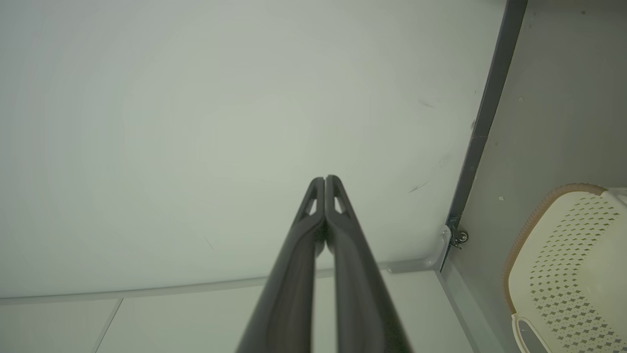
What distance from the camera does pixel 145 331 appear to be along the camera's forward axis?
0.764 meters

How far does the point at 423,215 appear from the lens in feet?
2.575

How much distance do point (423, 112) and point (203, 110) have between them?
0.507 m

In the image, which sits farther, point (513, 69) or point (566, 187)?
point (513, 69)

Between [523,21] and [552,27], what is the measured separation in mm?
68

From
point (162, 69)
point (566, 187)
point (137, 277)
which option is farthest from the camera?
point (137, 277)

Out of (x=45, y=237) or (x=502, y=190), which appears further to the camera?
(x=45, y=237)

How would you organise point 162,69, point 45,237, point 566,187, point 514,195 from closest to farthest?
point 566,187, point 162,69, point 514,195, point 45,237

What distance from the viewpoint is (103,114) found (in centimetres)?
51.6

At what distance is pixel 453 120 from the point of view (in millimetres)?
596

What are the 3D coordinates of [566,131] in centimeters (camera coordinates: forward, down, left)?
(42.5, -7.7, -46.8)

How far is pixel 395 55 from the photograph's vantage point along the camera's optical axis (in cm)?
49.6

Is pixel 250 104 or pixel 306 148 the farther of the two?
pixel 306 148

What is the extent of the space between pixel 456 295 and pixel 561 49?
0.725m

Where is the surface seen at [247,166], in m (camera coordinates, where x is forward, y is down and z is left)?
(0.626, -0.017, 0.168)

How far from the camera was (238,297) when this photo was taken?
84.8 cm

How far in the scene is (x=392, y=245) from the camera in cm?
85.6

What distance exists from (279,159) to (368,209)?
0.322m

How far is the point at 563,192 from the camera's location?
306 mm

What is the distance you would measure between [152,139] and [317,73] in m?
0.408

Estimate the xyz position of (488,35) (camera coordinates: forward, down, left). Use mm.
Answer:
(488, -286, -366)

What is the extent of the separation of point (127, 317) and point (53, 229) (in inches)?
14.73

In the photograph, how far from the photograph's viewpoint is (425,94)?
0.552 metres
